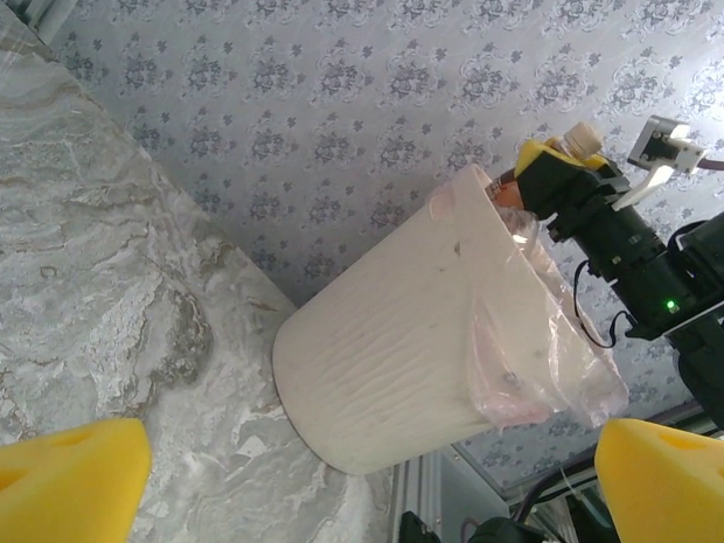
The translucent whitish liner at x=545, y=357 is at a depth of 37 cm.
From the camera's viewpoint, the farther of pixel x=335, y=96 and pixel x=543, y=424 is pixel x=543, y=424.
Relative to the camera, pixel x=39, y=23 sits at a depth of 56 cm.
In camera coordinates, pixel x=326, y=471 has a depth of 49 cm.
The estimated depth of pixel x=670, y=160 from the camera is 36 cm.
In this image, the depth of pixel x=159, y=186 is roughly 54 cm.
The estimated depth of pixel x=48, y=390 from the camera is 32 cm.
